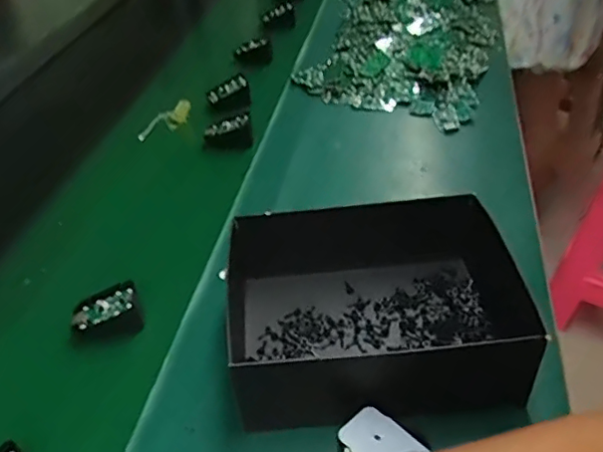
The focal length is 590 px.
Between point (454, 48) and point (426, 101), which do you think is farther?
point (454, 48)

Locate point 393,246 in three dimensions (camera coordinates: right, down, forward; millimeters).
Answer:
(91, 21, 591)

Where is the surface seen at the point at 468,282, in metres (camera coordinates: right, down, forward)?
(0.163, 0.055, 0.579)

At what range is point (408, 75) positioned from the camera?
947 millimetres

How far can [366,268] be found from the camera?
1.976ft

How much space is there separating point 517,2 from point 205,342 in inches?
46.43

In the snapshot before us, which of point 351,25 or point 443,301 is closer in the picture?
point 443,301

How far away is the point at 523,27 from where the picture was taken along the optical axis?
138.0 cm

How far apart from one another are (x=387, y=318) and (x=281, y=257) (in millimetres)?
119

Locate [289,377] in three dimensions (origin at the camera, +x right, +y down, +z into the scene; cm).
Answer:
(-0.9, 11.7, 44.8)

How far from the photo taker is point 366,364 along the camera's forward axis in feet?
1.397

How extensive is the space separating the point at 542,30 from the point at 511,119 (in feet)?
1.994

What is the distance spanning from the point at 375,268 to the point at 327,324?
8.9cm

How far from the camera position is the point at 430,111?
0.879 meters

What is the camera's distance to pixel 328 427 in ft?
1.491

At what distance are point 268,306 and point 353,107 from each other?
46.6cm

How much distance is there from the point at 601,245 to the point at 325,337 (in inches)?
45.89

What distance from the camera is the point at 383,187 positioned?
30.57 inches

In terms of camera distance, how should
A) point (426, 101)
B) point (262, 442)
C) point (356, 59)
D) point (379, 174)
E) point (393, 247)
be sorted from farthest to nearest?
point (356, 59), point (426, 101), point (379, 174), point (393, 247), point (262, 442)

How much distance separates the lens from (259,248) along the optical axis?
0.574 meters

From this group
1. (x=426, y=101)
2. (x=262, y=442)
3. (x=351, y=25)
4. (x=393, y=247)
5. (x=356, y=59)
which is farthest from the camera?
(x=351, y=25)

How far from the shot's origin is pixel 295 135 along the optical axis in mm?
834

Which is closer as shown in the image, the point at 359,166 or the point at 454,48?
the point at 359,166
